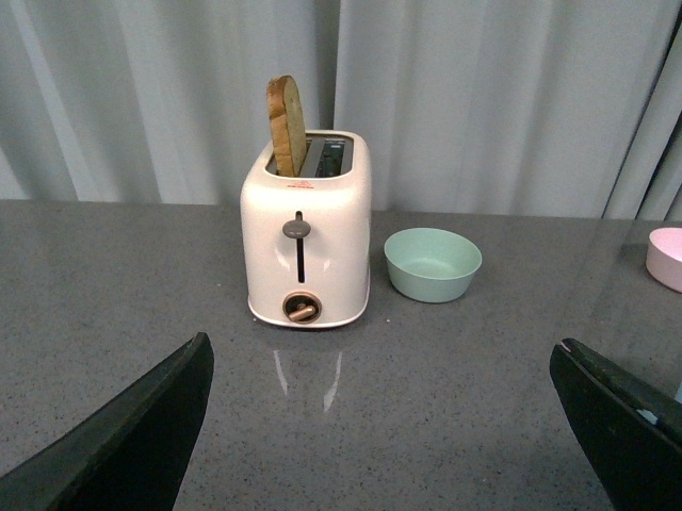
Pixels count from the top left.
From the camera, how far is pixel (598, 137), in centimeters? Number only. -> 65.7
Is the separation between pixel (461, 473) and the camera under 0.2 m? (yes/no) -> no
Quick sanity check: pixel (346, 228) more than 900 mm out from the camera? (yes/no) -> no
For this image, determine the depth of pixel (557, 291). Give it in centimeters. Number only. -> 54.2
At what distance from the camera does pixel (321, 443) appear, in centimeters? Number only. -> 34.8
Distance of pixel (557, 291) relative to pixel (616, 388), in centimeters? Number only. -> 51.6
